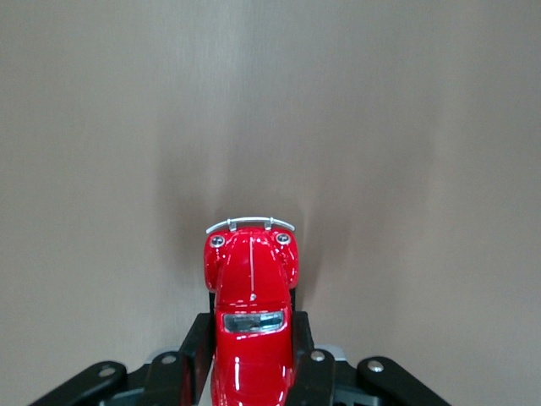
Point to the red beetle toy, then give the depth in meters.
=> (251,316), 0.132m
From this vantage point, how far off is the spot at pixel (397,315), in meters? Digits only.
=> 0.179
